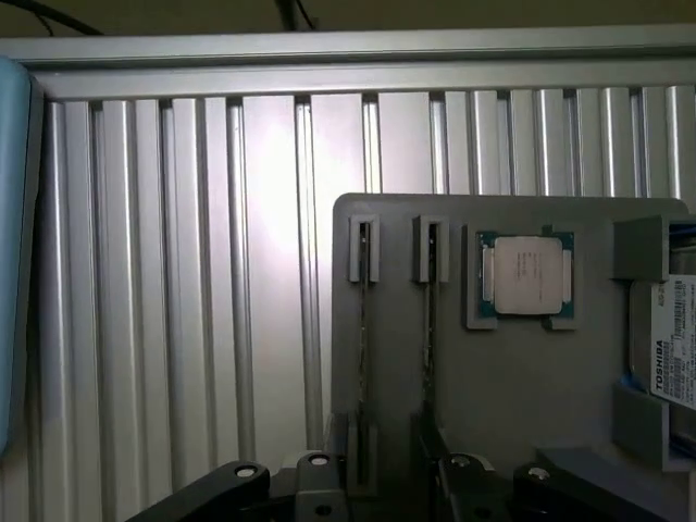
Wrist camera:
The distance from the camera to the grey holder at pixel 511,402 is 242 millimeters.
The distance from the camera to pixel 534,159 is 252 millimeters.
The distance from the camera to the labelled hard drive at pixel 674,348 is 205 millimeters.
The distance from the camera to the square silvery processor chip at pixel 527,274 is 231 millimeters.
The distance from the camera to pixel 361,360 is 238 millimeters.
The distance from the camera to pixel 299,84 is 249 millimeters.
